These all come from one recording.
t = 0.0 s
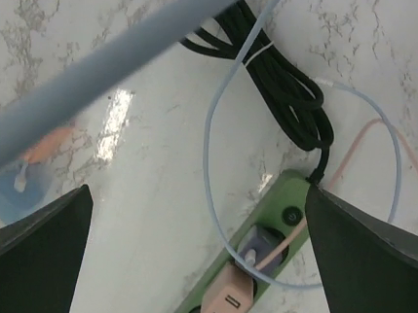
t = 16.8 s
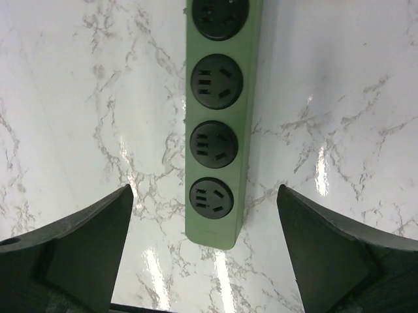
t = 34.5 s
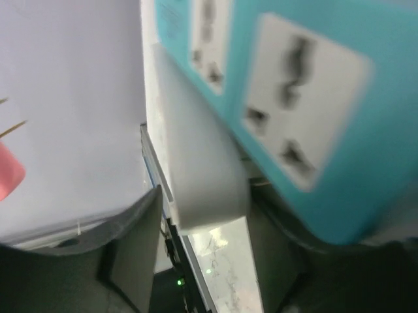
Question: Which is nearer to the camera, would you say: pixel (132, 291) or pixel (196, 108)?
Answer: pixel (132, 291)

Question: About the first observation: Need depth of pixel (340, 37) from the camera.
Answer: 32.6 centimeters

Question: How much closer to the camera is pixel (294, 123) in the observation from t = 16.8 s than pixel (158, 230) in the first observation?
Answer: 16.8 centimeters

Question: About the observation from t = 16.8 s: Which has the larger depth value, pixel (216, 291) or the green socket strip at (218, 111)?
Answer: pixel (216, 291)

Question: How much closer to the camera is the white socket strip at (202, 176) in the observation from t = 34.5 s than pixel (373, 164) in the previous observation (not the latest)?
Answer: 8.4 centimeters

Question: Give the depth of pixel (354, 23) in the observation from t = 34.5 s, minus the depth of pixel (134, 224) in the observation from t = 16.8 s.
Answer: -23.6 centimeters

